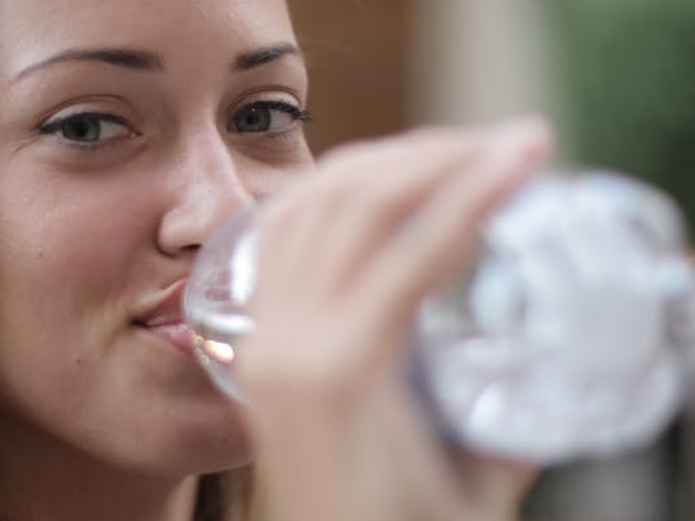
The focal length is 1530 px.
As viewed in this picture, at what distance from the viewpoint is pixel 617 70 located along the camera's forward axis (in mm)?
4915

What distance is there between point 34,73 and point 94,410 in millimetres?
287

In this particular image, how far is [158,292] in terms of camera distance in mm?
1220

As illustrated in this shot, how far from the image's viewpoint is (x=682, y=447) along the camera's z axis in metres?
5.09

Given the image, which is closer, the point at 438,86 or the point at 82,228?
the point at 82,228

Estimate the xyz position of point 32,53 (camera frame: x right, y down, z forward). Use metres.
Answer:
(-0.27, -0.17, 1.28)

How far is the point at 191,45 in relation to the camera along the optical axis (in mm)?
1269

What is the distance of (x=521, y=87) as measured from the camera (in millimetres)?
7273

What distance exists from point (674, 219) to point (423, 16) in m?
6.46

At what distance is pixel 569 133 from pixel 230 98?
4137mm

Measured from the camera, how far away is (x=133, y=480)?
1410 millimetres

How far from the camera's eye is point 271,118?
1356 millimetres

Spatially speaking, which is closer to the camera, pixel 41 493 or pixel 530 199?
pixel 530 199

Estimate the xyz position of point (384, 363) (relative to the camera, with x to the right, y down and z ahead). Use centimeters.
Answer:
(2, 5, 78)

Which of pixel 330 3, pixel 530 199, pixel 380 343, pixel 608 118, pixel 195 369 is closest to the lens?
pixel 380 343

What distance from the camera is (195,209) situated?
1232 millimetres

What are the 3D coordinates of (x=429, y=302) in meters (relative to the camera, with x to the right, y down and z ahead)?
(0.05, 0.02, 0.85)

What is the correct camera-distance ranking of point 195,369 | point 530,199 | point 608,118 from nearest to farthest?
point 530,199
point 195,369
point 608,118

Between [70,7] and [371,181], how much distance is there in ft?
1.81

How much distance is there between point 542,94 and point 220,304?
615 centimetres

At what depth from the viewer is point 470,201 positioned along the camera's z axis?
784mm

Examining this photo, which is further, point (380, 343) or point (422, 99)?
point (422, 99)

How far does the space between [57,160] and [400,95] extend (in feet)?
20.1
